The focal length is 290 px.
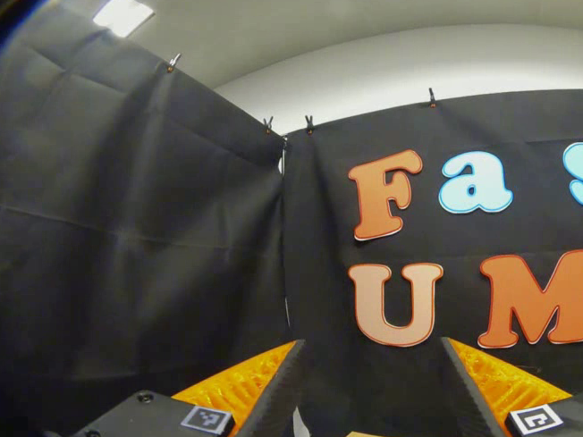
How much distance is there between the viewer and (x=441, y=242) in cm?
76.3

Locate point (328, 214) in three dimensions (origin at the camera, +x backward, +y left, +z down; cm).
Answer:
(-114.7, -14.9, -1.6)

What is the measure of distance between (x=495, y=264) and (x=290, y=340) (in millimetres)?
858

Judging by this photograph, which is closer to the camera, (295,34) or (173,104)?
(173,104)

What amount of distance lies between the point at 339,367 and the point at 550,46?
8.896 feet

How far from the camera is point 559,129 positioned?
566 millimetres

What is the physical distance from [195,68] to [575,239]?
322.9 centimetres

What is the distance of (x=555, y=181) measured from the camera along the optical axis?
0.549m

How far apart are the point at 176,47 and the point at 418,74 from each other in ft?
7.008

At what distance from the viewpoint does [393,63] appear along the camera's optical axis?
1756mm

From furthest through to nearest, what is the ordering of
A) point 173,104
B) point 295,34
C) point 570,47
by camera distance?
point 295,34, point 570,47, point 173,104

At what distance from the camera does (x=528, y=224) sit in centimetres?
58.5

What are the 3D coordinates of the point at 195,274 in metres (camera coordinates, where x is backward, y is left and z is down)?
(-0.812, 0.295, 0.183)

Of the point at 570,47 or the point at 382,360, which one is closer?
the point at 382,360

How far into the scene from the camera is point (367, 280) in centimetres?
93.2

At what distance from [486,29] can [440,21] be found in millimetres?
398

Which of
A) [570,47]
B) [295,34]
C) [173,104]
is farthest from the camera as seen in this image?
[295,34]

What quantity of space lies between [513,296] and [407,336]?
363 mm

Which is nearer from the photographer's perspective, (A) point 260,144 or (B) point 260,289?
(B) point 260,289

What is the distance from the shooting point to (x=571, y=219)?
49.4 centimetres

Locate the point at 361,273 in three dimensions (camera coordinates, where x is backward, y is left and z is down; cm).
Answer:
(-95.3, -23.9, 21.6)

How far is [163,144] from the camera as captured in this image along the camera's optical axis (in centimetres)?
78.1

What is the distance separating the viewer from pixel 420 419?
25.64 inches
